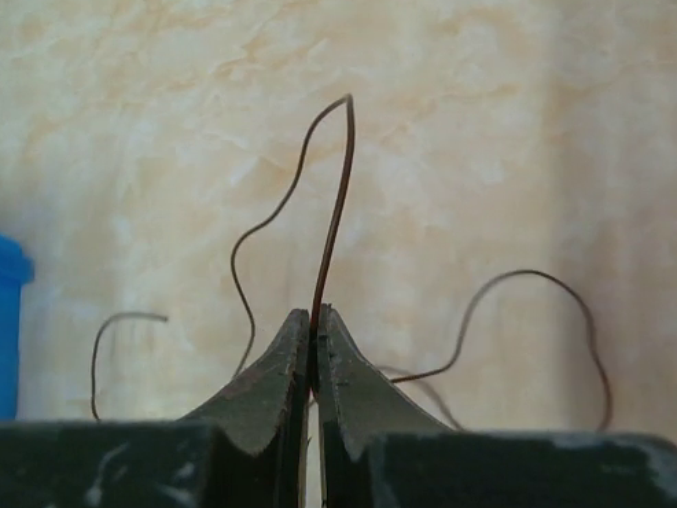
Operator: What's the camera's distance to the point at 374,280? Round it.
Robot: Approximately 29 cm.
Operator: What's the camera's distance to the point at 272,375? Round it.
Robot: Approximately 10 cm.
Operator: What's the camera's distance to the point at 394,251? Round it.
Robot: Approximately 29 cm.
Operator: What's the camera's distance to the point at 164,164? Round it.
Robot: Approximately 35 cm.
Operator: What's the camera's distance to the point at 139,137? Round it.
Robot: Approximately 36 cm.
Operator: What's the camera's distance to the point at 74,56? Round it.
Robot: Approximately 40 cm.
